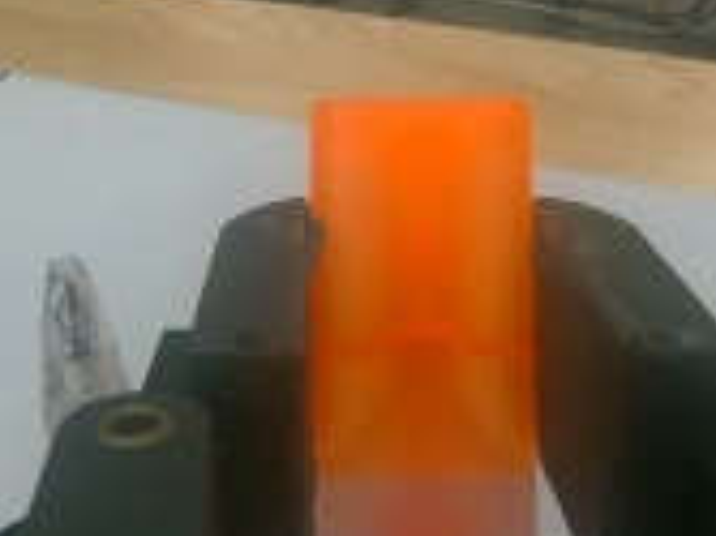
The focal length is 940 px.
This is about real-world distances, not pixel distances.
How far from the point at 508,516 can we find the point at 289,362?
0.101 ft

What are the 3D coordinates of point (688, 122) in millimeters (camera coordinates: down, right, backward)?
(-56, 126, -357)

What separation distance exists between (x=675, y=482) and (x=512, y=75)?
328 millimetres

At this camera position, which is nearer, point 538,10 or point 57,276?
point 57,276

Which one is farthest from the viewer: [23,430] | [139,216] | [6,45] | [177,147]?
[6,45]

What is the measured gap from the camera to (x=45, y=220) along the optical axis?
1.063 ft

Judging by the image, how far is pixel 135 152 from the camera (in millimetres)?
344

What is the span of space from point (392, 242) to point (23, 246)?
0.252 metres

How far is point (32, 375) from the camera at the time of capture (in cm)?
27.7

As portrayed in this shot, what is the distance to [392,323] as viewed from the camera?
0.093m

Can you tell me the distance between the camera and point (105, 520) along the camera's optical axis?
6.1 centimetres

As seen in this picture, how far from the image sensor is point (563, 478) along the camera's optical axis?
0.088 m

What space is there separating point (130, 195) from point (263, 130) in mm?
54

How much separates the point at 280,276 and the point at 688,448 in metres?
0.039

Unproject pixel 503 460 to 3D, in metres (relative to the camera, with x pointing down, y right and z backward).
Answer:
(0.019, 0.014, -0.092)

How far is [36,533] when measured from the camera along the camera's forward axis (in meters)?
0.060

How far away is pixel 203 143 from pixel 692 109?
0.616 feet

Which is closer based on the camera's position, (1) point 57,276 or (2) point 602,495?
(2) point 602,495

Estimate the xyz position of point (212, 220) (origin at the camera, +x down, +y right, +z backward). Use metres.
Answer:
(-0.016, -0.049, -0.316)

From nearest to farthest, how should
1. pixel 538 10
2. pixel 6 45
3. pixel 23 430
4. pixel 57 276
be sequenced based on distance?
pixel 57 276 → pixel 23 430 → pixel 6 45 → pixel 538 10

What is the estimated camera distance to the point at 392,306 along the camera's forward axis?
0.093 meters

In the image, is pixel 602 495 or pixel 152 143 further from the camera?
pixel 152 143

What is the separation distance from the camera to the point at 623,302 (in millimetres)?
80
